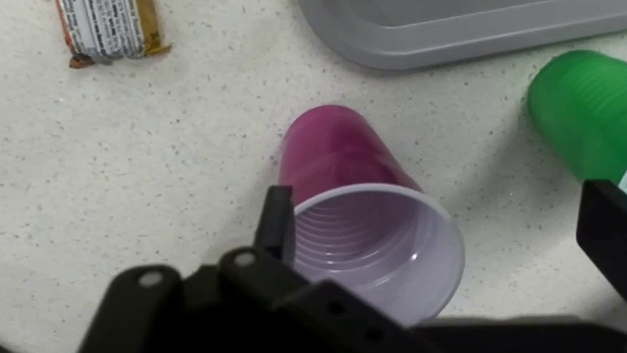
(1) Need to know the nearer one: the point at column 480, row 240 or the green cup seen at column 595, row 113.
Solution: The green cup seen at column 595, row 113, by the look of it.
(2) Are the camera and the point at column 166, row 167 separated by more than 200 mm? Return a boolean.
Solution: true
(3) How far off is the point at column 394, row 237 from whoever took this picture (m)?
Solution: Its depth is about 0.270 m.
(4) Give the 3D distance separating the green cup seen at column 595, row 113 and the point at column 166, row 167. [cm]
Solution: Best guess: 24.3 cm.
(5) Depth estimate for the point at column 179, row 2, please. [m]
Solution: Estimated at 0.278 m.
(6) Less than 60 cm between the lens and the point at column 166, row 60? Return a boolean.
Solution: true
